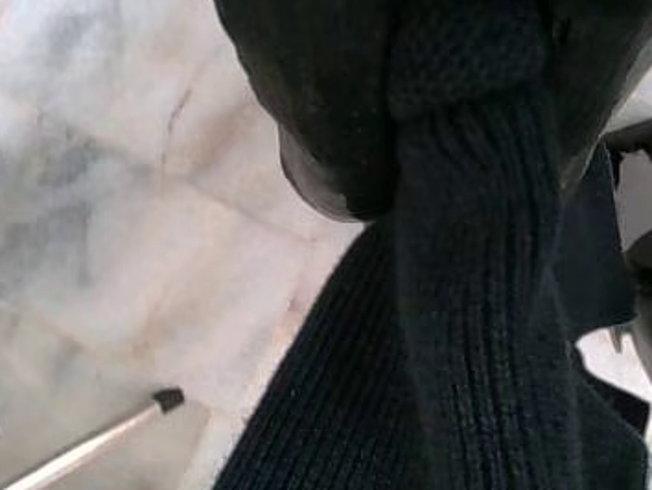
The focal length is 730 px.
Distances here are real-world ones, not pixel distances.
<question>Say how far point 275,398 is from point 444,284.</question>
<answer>2.8 cm or so.</answer>
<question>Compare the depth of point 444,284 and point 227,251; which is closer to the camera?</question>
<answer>Looks like point 444,284.</answer>
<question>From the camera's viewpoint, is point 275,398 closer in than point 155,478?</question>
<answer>yep</answer>
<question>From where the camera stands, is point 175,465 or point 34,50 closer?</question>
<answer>Point 34,50 sits closer.</answer>
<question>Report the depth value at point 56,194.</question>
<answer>89.8 cm from the camera.</answer>
